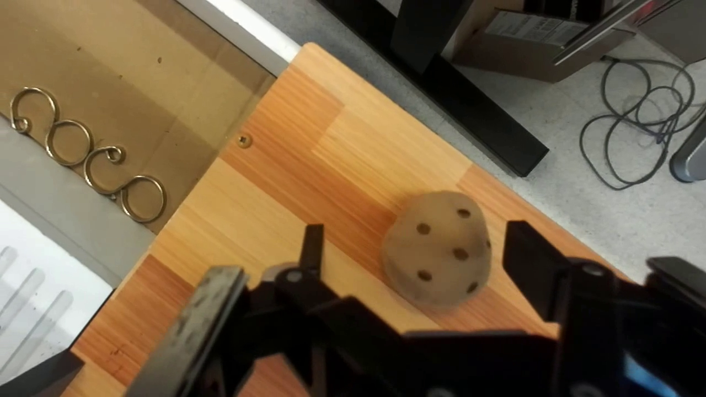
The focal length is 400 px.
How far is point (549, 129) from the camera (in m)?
0.823
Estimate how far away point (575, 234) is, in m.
0.818
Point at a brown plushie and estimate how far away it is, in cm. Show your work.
Position in the image: (441, 245)
Edge pixels: (429, 192), (442, 311)
Size in pixels = √((442 − 429)² + (311 − 192)²) = 120 px
Physical size ≈ 5.9 cm
Depth = focal length × physical size / size in pixels = 400 × 5.9 / 120 = 19.7 cm
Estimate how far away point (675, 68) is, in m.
0.820
